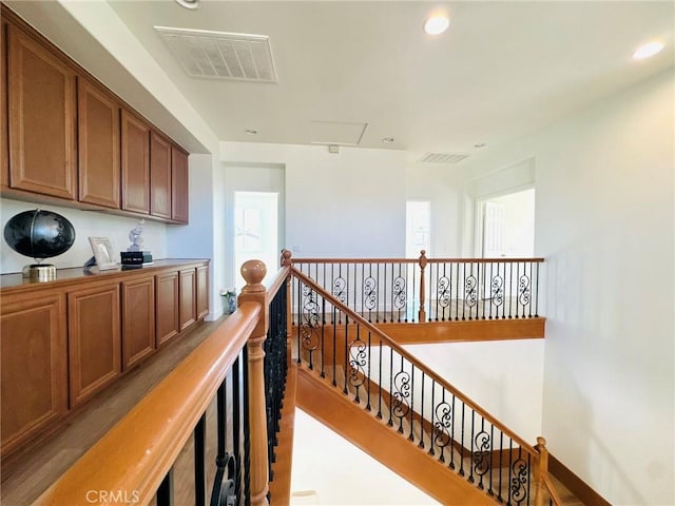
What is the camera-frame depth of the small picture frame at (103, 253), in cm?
256.6
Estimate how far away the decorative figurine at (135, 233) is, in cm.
305.5
